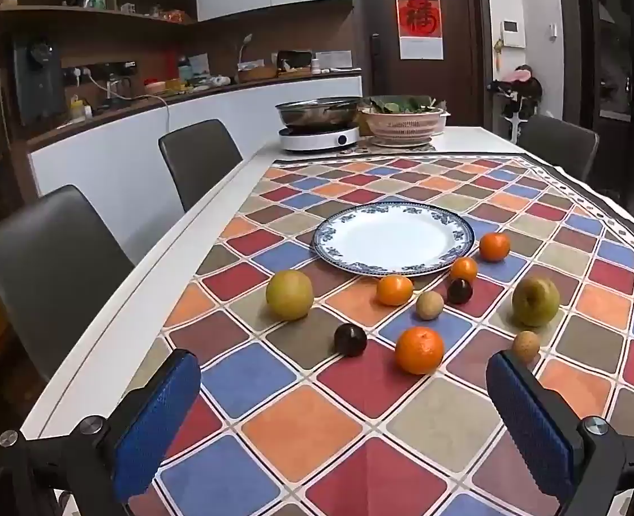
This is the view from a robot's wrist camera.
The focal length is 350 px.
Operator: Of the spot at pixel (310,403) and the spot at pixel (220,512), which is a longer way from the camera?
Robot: spot at pixel (310,403)
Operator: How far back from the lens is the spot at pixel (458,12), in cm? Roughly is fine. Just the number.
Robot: 197
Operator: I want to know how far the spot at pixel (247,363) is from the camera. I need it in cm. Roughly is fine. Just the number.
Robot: 30
